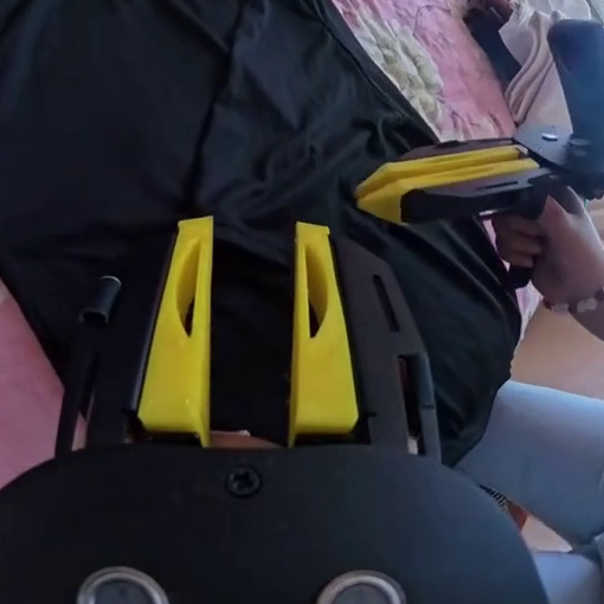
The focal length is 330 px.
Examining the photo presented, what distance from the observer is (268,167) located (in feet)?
0.893

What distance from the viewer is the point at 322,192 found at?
11.82 inches

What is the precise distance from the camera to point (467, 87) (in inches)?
20.00

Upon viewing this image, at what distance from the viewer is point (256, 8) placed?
0.266 metres

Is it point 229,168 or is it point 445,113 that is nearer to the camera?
point 229,168

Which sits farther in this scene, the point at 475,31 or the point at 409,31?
the point at 475,31

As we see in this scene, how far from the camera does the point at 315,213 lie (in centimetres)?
29.5

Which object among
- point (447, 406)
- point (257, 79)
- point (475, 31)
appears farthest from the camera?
point (475, 31)

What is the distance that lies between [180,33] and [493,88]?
0.694 m

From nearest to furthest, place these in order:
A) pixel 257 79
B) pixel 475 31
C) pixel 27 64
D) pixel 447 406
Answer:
1. pixel 27 64
2. pixel 257 79
3. pixel 447 406
4. pixel 475 31

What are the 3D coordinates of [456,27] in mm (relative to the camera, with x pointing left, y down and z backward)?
(-379, -577, -536)

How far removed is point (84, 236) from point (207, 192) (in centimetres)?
9.9

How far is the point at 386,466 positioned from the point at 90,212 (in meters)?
0.224

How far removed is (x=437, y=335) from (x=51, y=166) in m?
0.405

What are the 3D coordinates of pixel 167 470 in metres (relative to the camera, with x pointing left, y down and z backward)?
(0.022, 0.031, -0.053)

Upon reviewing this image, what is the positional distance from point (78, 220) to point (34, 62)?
0.140m

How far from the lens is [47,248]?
0.573 ft

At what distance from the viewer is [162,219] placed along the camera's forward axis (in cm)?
21.8

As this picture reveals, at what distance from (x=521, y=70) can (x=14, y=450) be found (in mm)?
973

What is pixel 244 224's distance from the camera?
25.5 centimetres

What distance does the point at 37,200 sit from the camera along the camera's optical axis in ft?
0.554

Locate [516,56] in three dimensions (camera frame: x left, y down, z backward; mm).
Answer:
(-535, -522, -549)
